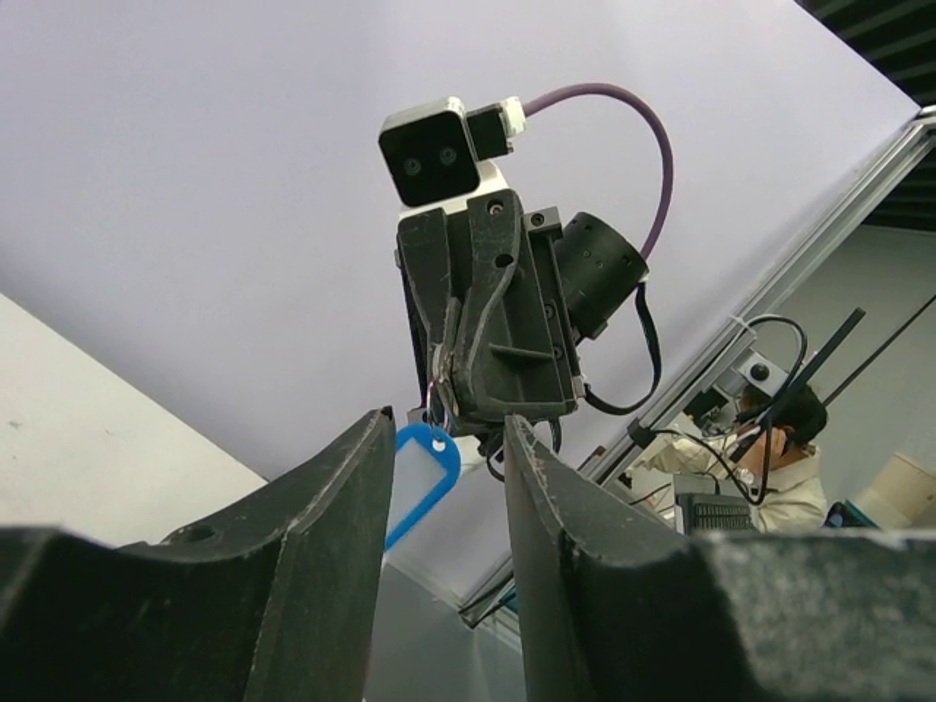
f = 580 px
Distance, please: fingertips to the tag at 427,467. (in centimetres) Leave out the unit.
1.8
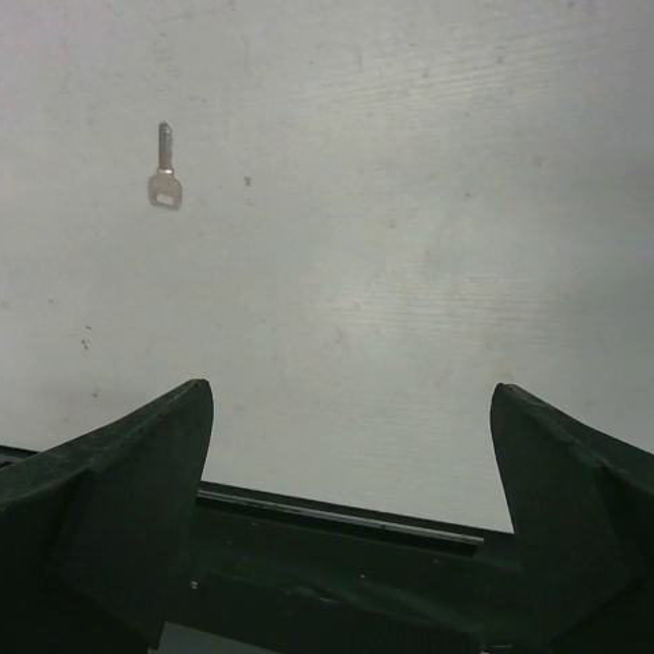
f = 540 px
Distance, please: fingertips to the small silver key at 165,190. (in centimetres) Leave out the unit.
25.4
